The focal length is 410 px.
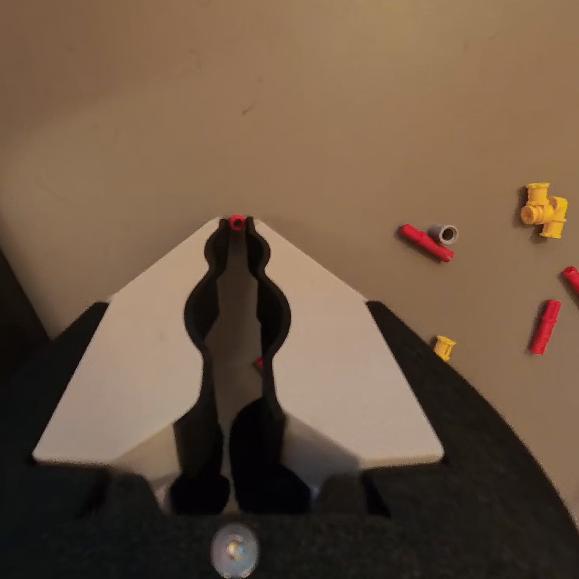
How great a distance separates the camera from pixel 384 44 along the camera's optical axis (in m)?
0.147

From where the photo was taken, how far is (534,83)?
16.2 cm

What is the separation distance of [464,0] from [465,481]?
0.158m

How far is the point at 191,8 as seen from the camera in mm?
130

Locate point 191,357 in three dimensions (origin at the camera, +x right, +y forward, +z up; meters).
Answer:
(-0.020, 0.080, -0.013)

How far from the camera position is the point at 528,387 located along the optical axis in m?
0.198

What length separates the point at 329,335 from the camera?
8.9cm

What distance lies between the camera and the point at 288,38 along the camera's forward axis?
14.0 cm

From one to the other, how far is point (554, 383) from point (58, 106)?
0.757ft

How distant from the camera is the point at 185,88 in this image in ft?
0.448

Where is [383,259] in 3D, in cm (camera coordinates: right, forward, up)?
(3.5, 16.9, 1.2)

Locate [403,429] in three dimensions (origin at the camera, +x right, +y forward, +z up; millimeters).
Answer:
(18, 72, -23)

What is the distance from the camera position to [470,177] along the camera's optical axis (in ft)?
0.547

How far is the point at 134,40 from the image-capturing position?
129 millimetres

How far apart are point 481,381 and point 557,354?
3.5 cm
